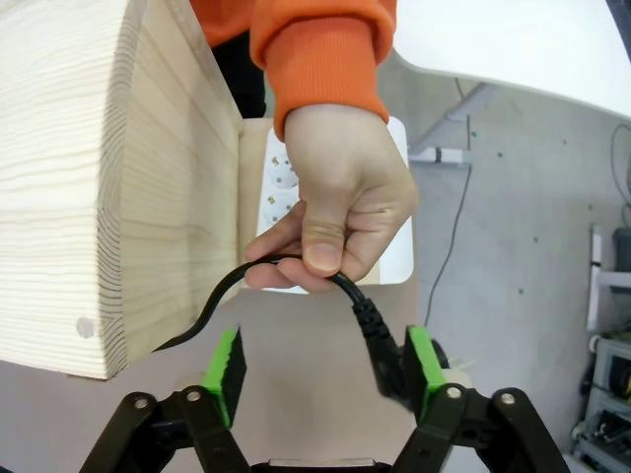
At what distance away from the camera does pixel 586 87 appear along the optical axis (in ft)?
1.630

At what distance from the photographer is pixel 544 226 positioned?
141.7 centimetres

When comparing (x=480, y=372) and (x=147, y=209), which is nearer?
(x=147, y=209)

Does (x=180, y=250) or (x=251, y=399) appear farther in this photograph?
(x=251, y=399)

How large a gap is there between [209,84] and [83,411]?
0.515 meters

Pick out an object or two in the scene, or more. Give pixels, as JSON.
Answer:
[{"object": "cable", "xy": [219, 292]}]

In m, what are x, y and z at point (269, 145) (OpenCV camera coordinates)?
(-0.050, -0.108, 0.378)

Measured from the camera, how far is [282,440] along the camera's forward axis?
44.7 cm

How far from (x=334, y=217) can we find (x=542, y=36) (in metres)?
0.645

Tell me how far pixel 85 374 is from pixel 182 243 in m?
0.113

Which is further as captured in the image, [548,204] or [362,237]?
[548,204]

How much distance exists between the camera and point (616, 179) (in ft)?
4.757

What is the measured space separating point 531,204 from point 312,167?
62.81 inches

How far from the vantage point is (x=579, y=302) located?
141.2 centimetres

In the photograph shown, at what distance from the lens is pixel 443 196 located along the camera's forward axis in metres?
1.412

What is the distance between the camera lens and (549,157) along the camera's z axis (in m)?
1.432

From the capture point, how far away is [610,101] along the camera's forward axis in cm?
50.0

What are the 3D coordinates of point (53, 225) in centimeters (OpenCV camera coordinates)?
(-9.9, -0.7, 10.9)
